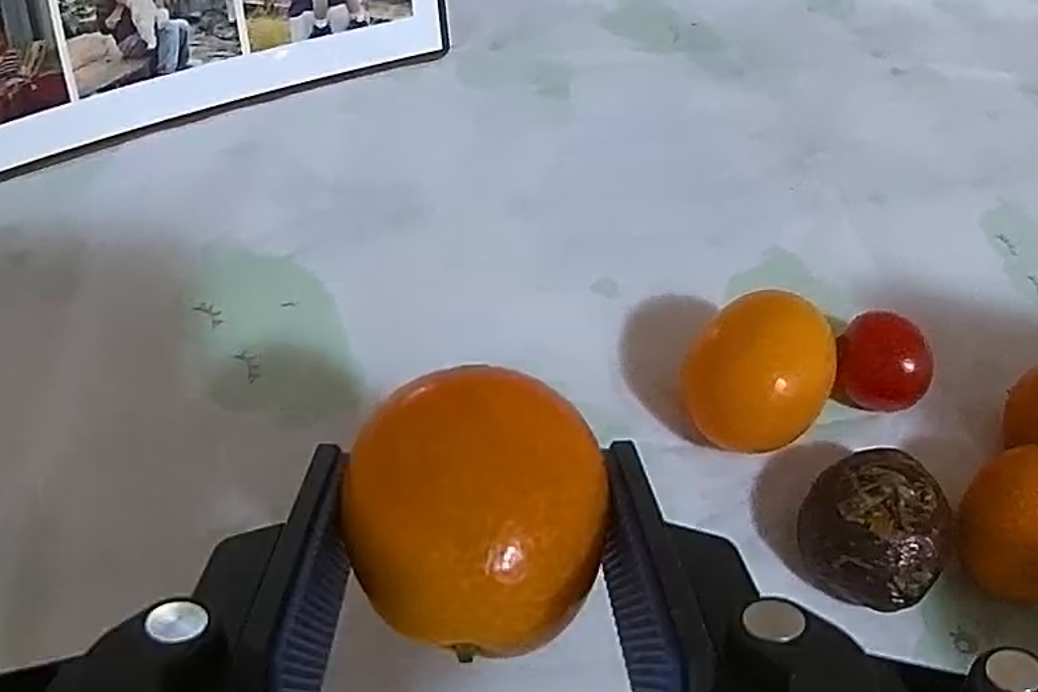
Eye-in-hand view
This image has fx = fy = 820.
is the large orange at (x=471, y=486) thinner than 10 millimeters across
=> No
Nearer to camera: the red tomato at (x=885, y=366), or the large orange at (x=471, y=486)? Reply in plain English.
=> I'd say the large orange.
